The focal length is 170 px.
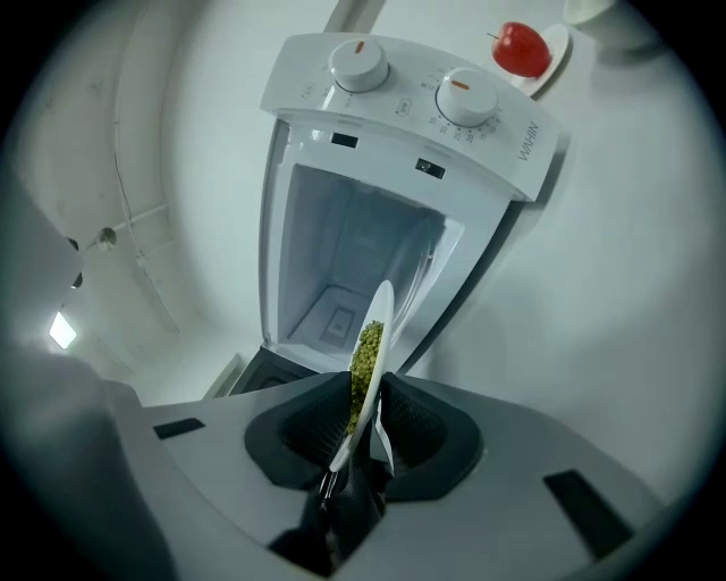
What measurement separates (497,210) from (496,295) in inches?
3.12

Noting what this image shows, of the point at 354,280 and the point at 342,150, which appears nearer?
the point at 342,150

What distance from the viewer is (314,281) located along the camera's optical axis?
1.331ft

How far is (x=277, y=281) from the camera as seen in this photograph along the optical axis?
21.3 cm

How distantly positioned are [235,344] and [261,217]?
2.508 metres

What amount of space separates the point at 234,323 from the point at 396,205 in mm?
2302

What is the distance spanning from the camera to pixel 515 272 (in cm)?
12.1

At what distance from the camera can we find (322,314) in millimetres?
403

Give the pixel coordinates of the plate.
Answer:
(383, 309)

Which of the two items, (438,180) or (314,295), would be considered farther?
(314,295)

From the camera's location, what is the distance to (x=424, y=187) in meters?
0.134

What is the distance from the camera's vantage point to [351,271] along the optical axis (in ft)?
1.578

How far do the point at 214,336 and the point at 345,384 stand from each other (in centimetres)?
277.6

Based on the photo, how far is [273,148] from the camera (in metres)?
0.133

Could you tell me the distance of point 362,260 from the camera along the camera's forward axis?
0.459 metres

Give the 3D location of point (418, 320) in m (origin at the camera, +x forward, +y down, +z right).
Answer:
(0.203, 0.038, 0.066)

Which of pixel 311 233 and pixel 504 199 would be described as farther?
pixel 311 233

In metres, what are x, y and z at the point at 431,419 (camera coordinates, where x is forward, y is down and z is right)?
(0.062, 0.056, 0.029)
